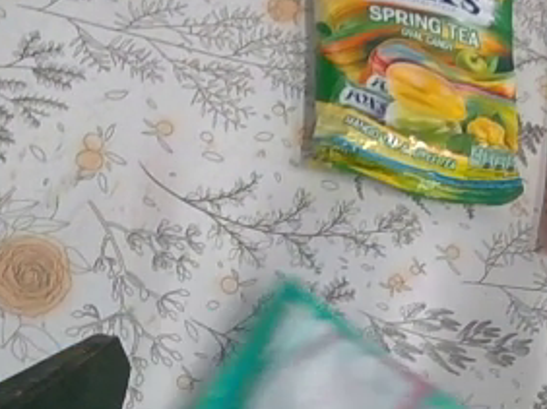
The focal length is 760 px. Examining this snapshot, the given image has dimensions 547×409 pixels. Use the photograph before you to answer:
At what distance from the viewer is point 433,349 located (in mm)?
414

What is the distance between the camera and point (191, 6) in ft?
1.43

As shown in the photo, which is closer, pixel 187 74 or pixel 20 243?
pixel 20 243

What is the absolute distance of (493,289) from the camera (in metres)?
0.44

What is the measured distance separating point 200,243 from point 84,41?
0.12 metres

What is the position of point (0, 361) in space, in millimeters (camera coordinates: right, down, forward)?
(-123, 72, 355)

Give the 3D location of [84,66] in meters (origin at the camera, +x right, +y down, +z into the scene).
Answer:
(-0.096, -0.070, 0.407)

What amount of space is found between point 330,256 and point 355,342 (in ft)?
0.32

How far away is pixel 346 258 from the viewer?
0.42 m

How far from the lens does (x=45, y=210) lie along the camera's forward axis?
38.1 centimetres

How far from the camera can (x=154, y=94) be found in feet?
1.36

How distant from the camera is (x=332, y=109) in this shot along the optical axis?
411 millimetres

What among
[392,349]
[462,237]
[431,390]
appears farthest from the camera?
[462,237]

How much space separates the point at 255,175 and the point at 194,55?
7.4 centimetres

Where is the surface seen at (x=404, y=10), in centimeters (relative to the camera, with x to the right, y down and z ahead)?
(7.6, -11.2, 43.8)

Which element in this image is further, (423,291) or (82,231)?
(423,291)

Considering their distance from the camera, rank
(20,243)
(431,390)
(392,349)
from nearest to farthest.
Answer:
1. (431,390)
2. (20,243)
3. (392,349)

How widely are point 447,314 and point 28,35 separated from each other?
0.27 metres

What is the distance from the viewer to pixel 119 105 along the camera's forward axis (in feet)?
1.33

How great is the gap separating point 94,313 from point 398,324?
16.1 centimetres

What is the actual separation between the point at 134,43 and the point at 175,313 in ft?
0.48

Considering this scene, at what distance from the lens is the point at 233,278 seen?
39.6 centimetres

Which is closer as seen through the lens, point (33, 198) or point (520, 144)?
point (33, 198)
